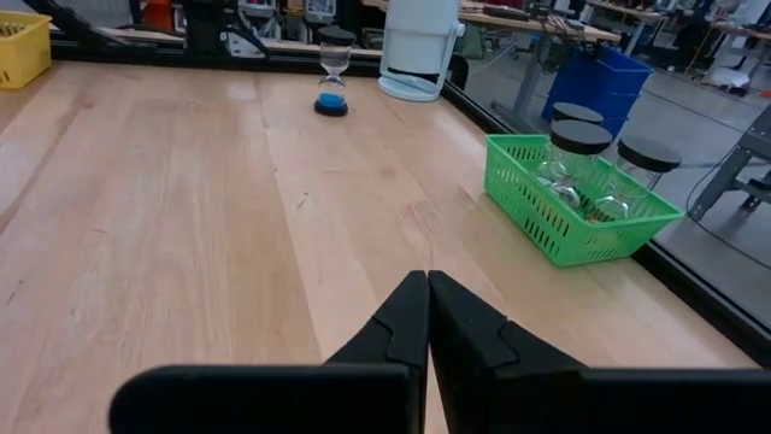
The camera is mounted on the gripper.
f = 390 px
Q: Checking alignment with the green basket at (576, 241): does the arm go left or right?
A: That's right.
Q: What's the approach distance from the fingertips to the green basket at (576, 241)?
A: 18.6 centimeters in the pointing direction.
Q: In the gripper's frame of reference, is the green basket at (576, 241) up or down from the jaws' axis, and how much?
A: Shift 6.9 centimeters down.
